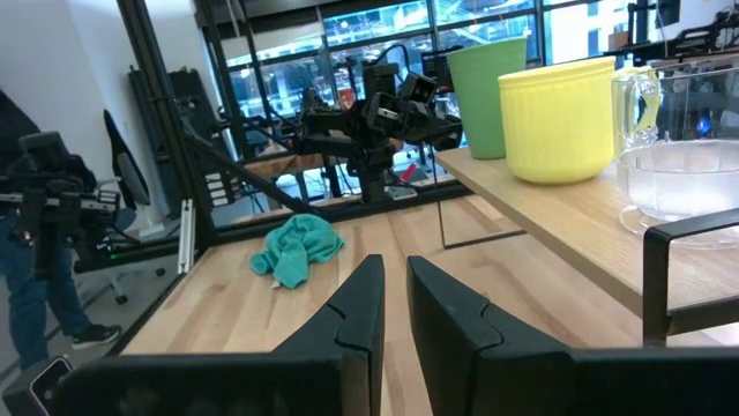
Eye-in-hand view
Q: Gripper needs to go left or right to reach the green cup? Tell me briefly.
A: Looks like right.
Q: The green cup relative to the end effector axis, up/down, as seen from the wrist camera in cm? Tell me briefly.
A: I'd say 6.1 cm up.
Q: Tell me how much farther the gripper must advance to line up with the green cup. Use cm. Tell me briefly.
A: Still 32.4 cm.
